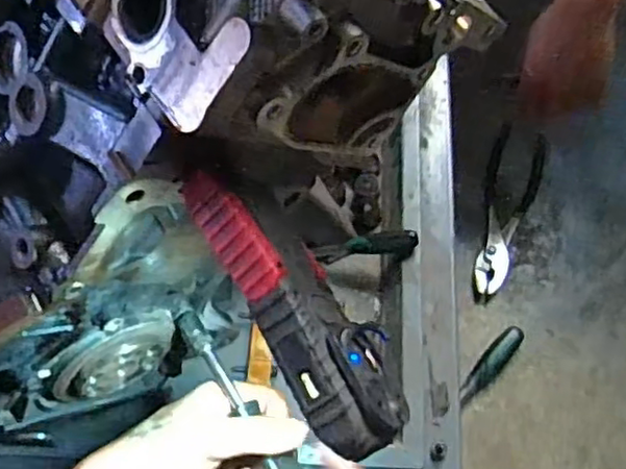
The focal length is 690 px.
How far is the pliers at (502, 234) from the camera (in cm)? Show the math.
Edge pixels: (538, 136), (487, 301)
Actual span across the line of sight ≈ 21.6 cm
Apparent span = √((538 - 487)² + (301 - 136)²) = 173 px
Distance from the camera = focal length × actual span / apparent span = 690 × 21.6 / 173 = 86.2 cm
